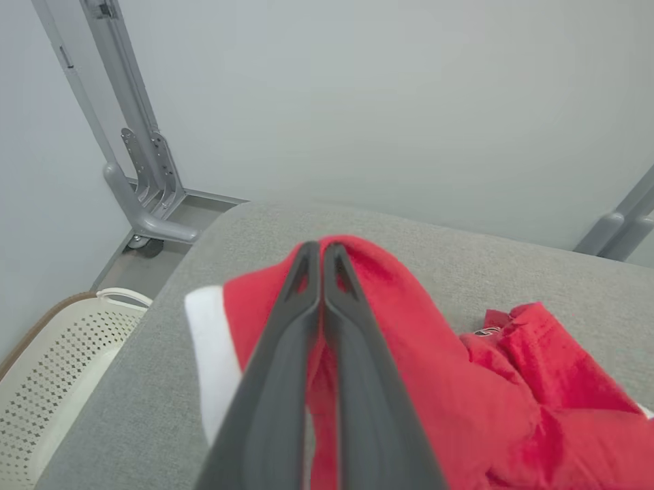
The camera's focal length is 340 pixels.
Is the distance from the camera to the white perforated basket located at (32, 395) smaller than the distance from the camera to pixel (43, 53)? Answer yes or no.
No
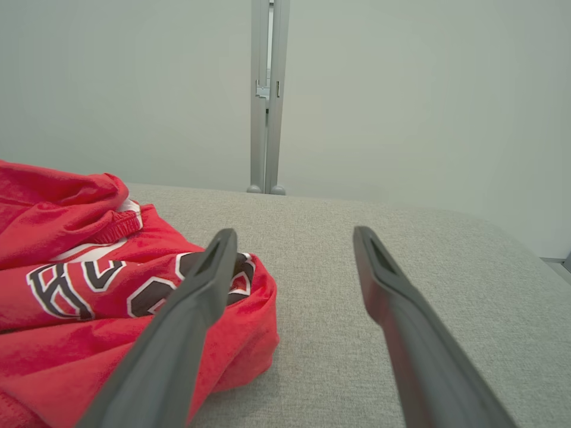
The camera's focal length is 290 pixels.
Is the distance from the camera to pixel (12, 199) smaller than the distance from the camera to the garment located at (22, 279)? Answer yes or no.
No
